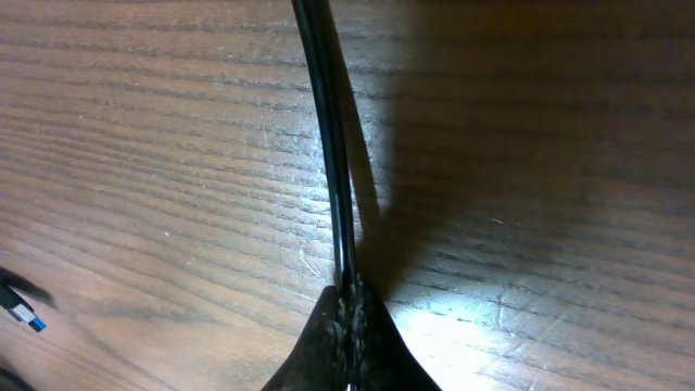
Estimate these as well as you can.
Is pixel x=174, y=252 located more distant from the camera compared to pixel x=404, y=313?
Yes.

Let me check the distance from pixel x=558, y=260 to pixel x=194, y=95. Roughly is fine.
86 millimeters.

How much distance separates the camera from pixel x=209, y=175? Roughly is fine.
92 millimeters.

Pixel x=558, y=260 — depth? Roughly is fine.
70 millimeters.

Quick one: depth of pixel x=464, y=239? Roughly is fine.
75 millimeters.

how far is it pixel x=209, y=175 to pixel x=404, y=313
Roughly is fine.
62 millimeters.

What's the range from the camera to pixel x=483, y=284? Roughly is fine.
79 millimeters.

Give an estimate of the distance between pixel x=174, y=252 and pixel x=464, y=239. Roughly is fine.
90 millimeters.

